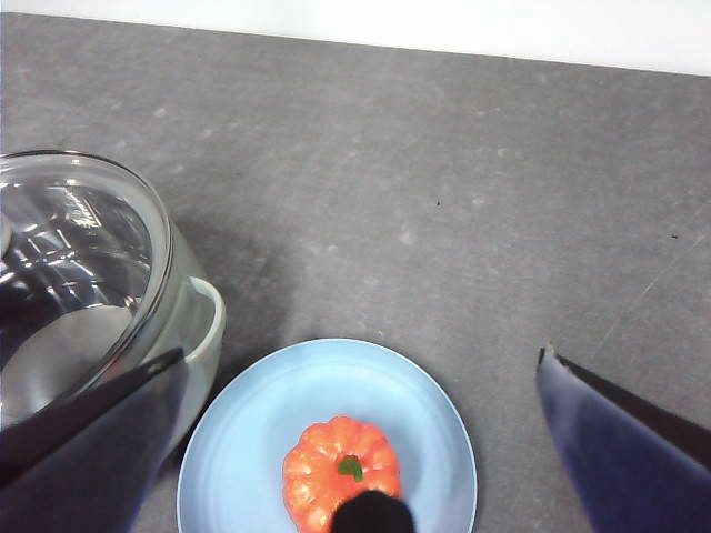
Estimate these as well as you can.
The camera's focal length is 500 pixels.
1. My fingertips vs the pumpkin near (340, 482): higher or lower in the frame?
higher
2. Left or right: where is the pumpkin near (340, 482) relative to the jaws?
left
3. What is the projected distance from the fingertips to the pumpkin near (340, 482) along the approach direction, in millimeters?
117 millimeters
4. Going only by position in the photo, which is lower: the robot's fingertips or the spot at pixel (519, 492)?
the spot at pixel (519, 492)
